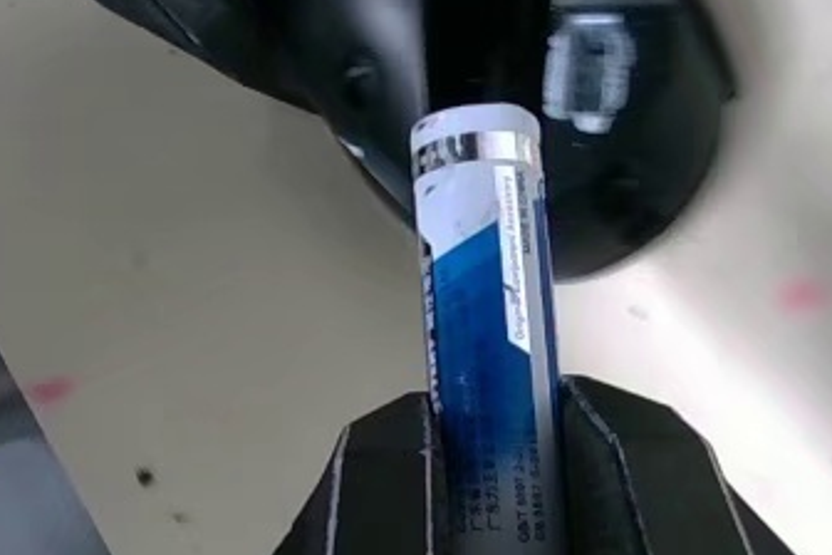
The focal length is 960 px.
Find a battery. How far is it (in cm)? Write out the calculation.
Pixel: (494, 365)
Opposite edges: (430, 353), (556, 344)
Span in pixels = sqrt((556 - 430)^2 + (353 - 344)^2) = 126 px
Physical span: about 1.2 cm
Depth = focal length * physical span / span in pixels = 960 * 1.2 / 126 = 9.1 cm
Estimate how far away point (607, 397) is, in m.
0.090
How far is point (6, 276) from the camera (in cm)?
18.8
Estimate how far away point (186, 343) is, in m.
0.178
